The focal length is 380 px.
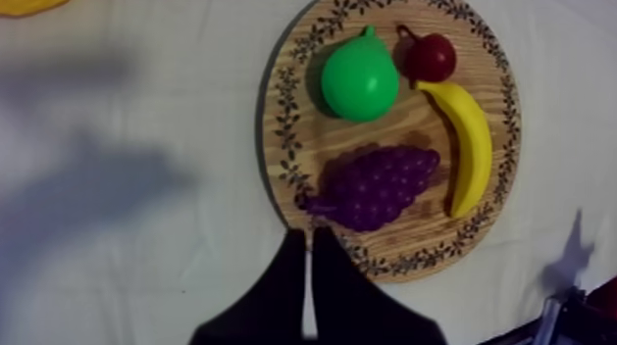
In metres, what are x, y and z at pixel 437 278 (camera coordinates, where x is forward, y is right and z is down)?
(0.419, 0.152, 0.126)

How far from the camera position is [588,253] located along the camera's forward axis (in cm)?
53.5

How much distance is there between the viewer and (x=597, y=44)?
528 mm

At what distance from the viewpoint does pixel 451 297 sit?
430 millimetres

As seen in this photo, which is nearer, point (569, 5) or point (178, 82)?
point (178, 82)

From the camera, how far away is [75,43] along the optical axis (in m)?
0.277

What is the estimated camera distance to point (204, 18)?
12.47 inches

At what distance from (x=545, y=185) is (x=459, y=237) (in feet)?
0.613

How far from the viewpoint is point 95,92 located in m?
0.290

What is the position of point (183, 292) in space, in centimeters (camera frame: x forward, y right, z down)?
(32.8, -11.6, 11.2)

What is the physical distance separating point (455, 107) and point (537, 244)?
0.272 meters

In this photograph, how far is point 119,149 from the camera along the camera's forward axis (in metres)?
0.302

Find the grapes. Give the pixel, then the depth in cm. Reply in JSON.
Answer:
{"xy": [377, 185], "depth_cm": 33.4}

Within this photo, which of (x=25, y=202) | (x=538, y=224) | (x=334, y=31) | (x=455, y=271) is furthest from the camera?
(x=538, y=224)

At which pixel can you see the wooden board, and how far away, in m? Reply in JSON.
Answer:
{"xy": [428, 224], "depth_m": 0.407}

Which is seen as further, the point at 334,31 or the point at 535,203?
the point at 535,203

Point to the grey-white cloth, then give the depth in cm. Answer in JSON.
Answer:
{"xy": [171, 102], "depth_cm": 31.5}

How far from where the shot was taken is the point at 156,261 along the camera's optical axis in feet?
1.045

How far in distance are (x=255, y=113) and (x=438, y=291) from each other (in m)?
0.296

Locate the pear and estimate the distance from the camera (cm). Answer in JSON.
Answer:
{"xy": [360, 80], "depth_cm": 31.3}

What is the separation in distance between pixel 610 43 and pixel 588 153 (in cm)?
26.5
